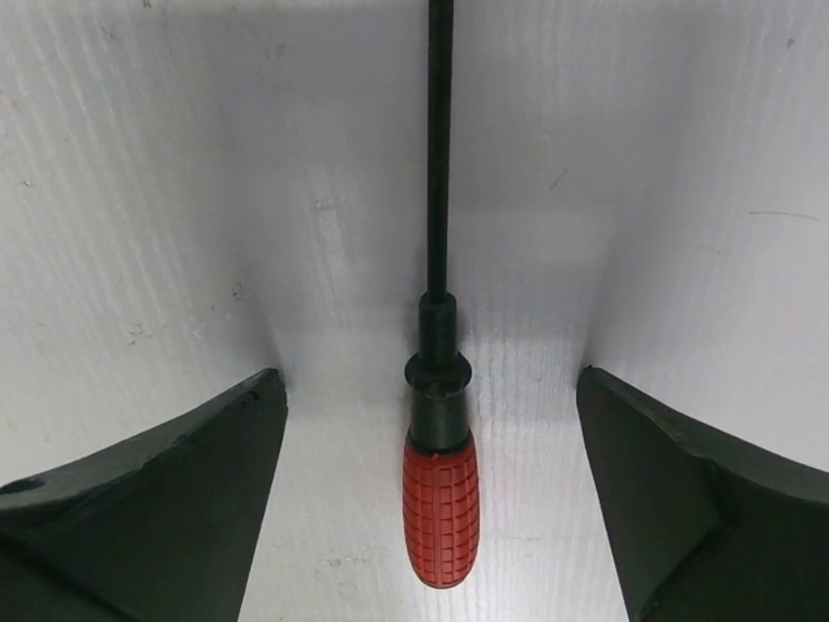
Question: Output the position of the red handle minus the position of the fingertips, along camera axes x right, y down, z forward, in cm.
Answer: 0.3, 2.5, -0.3

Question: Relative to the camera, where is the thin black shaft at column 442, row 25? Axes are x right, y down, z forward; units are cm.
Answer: 0.1, -5.1, 10.1

